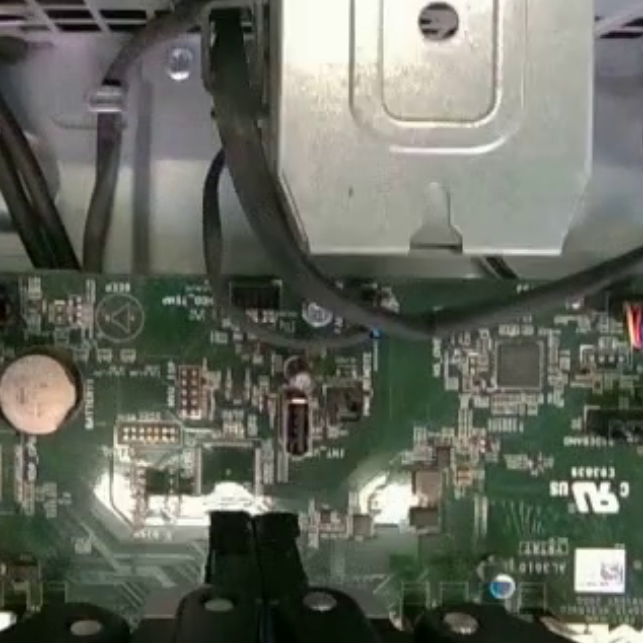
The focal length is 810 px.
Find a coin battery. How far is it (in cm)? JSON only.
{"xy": [39, 392], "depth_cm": 20.1}
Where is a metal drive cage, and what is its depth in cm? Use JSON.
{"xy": [435, 41], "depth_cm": 12.3}
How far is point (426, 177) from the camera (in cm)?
12.3
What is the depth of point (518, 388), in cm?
20.5
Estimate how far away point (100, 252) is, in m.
0.216
